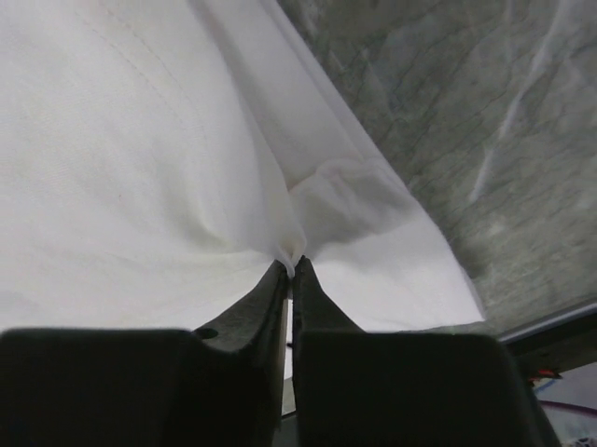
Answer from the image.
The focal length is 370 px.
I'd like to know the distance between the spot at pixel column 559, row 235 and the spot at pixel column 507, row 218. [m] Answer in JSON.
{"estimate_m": 0.04}
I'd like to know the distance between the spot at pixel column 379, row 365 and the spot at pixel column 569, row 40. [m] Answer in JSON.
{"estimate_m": 0.12}
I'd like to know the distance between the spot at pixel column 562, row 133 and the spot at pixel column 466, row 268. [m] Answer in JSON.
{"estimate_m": 0.08}
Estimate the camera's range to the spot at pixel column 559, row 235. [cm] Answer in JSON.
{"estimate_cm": 17}
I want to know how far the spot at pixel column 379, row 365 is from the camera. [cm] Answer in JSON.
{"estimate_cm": 3}
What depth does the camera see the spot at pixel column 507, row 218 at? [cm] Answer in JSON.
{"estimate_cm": 16}
